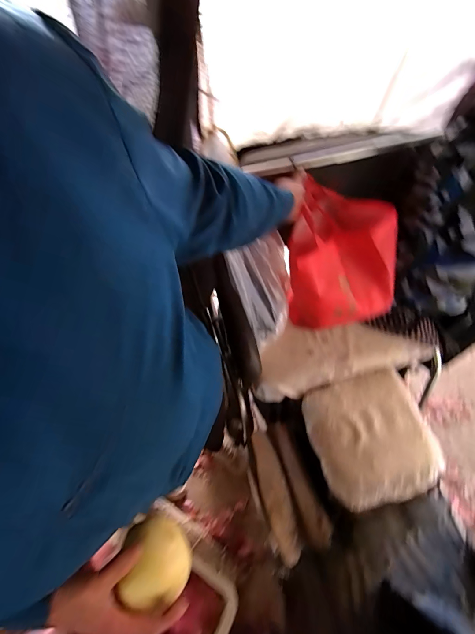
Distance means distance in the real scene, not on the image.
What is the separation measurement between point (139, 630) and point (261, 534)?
3.115 feet

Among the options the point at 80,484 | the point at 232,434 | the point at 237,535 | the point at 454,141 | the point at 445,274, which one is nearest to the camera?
the point at 80,484

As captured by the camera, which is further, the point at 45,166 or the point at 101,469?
the point at 101,469

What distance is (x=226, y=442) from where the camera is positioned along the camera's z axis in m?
1.267

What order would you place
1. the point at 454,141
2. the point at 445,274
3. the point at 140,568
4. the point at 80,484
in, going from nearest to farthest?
the point at 80,484 < the point at 140,568 < the point at 454,141 < the point at 445,274

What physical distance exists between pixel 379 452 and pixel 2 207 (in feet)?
2.668

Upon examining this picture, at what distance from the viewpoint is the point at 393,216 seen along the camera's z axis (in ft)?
2.049

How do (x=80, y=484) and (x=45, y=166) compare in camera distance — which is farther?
(x=80, y=484)

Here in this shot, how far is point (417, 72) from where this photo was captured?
66.8 cm

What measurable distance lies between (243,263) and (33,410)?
0.441 m

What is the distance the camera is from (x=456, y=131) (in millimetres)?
611

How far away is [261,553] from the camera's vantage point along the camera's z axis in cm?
115.9

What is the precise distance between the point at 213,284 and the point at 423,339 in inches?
24.35

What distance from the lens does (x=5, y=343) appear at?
14.9cm

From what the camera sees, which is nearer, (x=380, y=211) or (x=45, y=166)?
(x=45, y=166)

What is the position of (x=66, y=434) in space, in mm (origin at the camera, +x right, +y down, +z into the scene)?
(-103, 71, 180)

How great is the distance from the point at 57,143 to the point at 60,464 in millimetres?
184

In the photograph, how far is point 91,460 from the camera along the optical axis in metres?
0.201

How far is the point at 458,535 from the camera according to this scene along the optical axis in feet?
3.357

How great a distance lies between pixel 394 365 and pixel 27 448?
89.9 cm

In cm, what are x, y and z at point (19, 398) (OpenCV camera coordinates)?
(-11.6, 4.3, 15.8)

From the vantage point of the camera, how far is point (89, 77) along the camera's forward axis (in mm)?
159

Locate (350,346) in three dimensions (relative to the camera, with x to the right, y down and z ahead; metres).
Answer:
(0.303, 0.078, 0.792)
